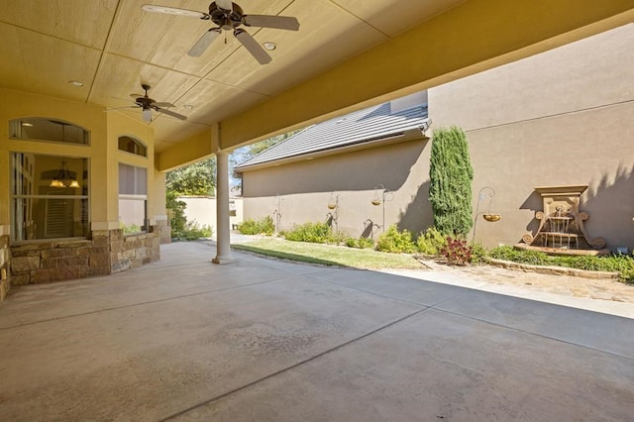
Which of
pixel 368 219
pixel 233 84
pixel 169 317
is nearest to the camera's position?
pixel 169 317

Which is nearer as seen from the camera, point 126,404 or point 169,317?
point 126,404

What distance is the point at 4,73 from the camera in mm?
4695

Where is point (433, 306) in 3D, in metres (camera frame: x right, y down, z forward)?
(1.56, 1.29, 4.24)

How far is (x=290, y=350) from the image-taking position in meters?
2.95

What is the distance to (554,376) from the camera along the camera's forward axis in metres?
2.48

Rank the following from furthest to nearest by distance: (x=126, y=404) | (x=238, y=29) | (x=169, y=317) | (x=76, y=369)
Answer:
(x=169, y=317) → (x=238, y=29) → (x=76, y=369) → (x=126, y=404)

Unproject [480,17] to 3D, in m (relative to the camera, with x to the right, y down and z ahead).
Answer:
(1.60, -1.90, 3.09)

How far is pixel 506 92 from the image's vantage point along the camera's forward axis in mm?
7820

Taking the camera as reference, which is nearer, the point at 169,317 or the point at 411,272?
the point at 169,317

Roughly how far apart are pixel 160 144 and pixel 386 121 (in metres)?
7.38

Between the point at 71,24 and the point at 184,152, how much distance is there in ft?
20.0

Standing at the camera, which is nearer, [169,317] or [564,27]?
[564,27]

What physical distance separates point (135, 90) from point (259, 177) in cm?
1071

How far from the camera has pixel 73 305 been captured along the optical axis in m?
4.32

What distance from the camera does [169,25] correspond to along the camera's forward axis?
3.54 meters

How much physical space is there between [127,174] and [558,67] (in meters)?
9.91

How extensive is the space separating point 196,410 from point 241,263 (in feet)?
18.4

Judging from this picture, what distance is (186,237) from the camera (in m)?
13.0

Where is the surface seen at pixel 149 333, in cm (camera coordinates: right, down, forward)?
(-179, 130, 336)

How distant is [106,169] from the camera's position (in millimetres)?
6297

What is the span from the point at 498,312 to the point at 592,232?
446cm

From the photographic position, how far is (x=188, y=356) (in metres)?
2.84
